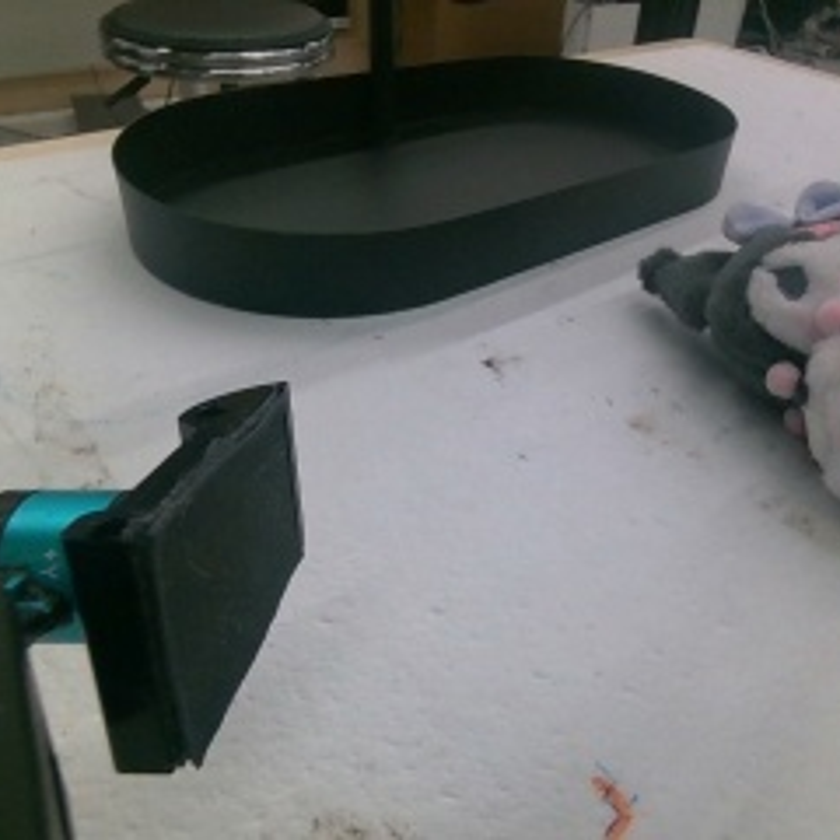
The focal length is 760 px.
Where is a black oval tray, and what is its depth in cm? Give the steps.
Location: (320, 211)
Edge pixels: (128, 223), (725, 148)
Apparent size = √((725 - 128)² + (223 - 148)²) = 602 px
Actual size ≈ 24.8 cm
Distance from the camera = focal length · actual size / apparent size = 760 · 24.8 / 602 = 31.3 cm
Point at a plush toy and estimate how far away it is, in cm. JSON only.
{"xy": [831, 320], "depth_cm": 19.6}
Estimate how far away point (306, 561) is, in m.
0.172
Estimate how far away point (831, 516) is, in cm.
19.9
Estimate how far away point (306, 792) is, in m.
0.132
